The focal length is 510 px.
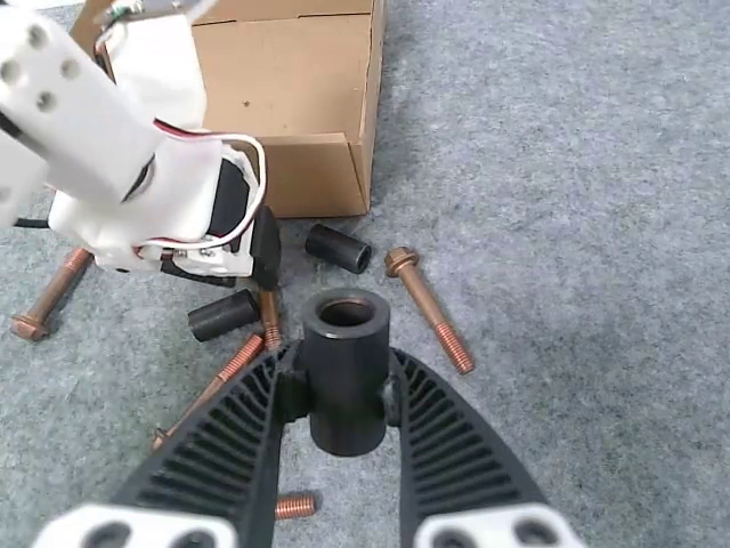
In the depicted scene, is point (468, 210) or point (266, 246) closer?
point (266, 246)

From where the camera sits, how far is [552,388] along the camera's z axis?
0.830ft

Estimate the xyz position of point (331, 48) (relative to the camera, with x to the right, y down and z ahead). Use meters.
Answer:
(-0.033, -0.167, 0.382)

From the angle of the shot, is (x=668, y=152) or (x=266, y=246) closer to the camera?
(x=266, y=246)

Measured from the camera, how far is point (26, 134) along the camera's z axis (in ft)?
0.430

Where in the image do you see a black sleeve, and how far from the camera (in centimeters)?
[345, 371], 11.6 centimeters

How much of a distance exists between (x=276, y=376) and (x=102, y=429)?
20.6 cm

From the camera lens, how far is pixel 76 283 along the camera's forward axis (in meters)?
0.314

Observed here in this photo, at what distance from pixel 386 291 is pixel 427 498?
204 millimetres

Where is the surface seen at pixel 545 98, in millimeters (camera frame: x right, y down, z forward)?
(110, -114, 335)

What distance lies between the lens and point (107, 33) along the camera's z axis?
7.24 inches

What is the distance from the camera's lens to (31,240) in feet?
1.096

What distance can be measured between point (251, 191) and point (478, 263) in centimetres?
13.6

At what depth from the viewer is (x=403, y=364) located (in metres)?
0.124

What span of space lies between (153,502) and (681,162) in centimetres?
32.4

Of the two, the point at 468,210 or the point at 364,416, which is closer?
the point at 364,416

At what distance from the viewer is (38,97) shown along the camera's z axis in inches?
4.95

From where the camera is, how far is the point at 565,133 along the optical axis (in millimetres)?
321
